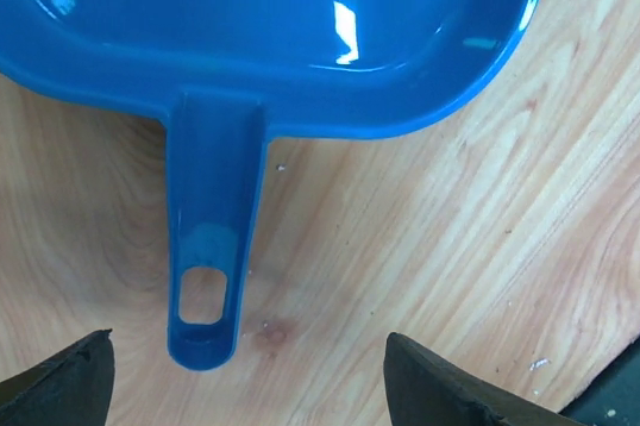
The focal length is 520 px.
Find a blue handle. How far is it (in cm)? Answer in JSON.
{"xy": [217, 121], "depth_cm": 11.3}
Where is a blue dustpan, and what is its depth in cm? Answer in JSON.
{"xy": [252, 68], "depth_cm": 12.3}
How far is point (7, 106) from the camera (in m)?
0.132
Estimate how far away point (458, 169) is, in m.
0.138
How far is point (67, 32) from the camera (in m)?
0.119
